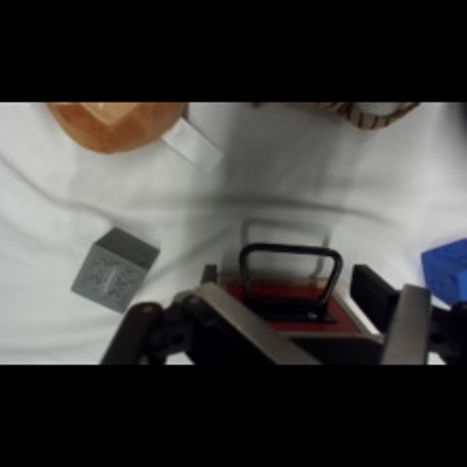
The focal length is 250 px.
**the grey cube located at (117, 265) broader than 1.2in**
yes

